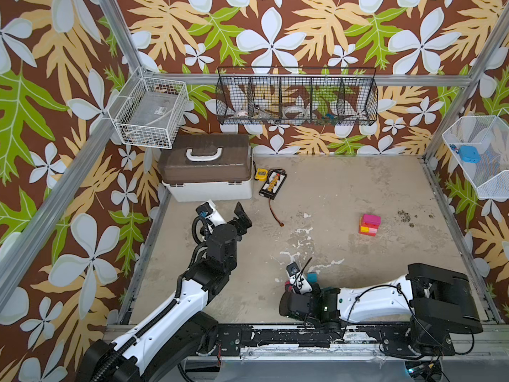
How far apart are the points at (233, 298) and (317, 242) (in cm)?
34.3
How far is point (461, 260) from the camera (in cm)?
93.0
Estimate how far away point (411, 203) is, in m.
1.076
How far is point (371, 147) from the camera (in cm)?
123.4
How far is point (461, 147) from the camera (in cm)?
90.0
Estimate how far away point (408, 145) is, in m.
1.225
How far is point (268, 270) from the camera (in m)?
0.908
